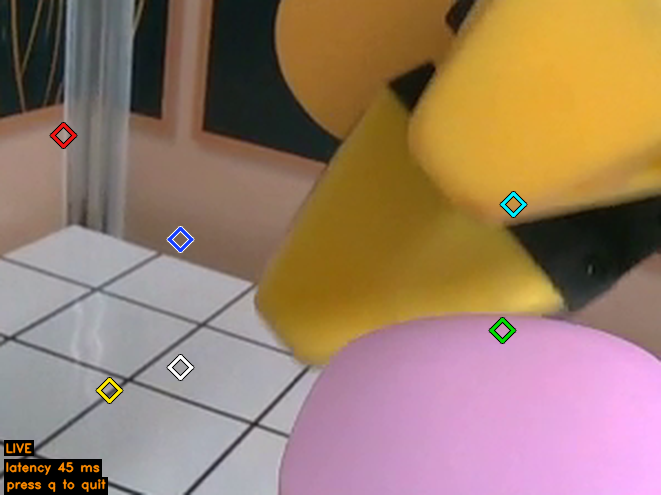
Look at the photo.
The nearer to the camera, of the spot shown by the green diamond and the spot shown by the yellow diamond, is the spot shown by the green diamond.
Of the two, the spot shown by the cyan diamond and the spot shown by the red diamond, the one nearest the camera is the spot shown by the cyan diamond.
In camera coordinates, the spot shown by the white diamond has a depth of 675 millimetres.
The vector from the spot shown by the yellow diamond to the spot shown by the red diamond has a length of 325 millimetres.
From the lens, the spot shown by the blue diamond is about 908 millimetres away.
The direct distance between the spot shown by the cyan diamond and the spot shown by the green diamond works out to 16 millimetres.
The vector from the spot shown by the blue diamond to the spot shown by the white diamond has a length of 255 millimetres.
